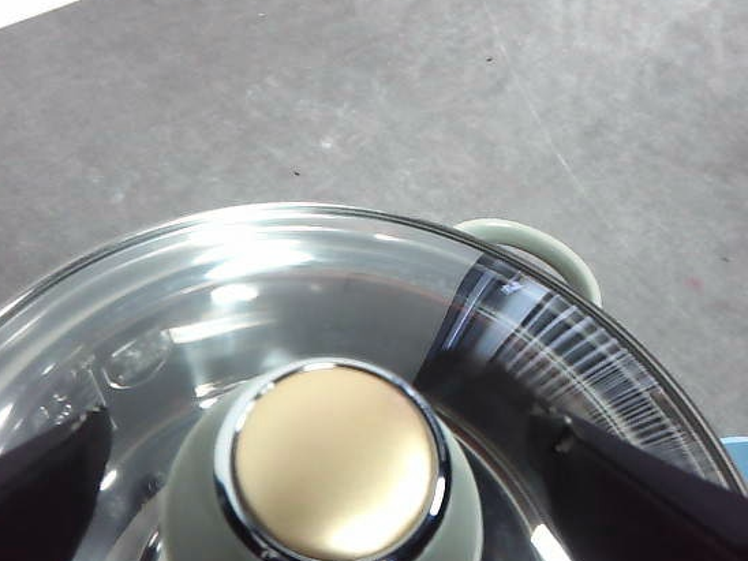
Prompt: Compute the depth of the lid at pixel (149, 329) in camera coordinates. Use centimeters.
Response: 21.0

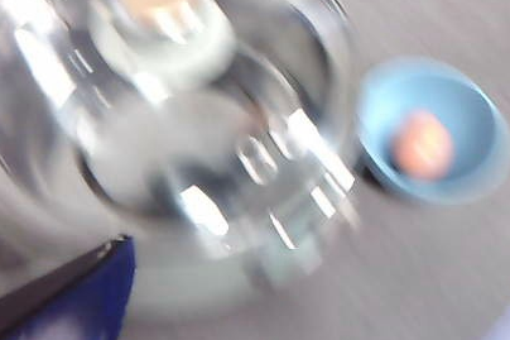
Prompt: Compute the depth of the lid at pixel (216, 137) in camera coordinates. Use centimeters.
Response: 43.4

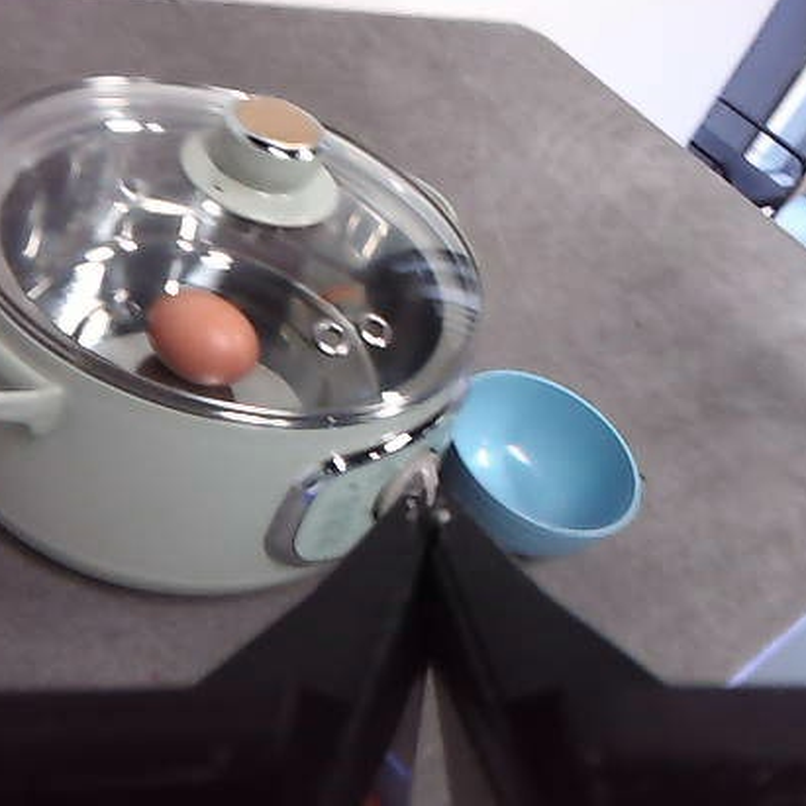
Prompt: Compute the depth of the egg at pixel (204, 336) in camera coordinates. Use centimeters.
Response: 42.8

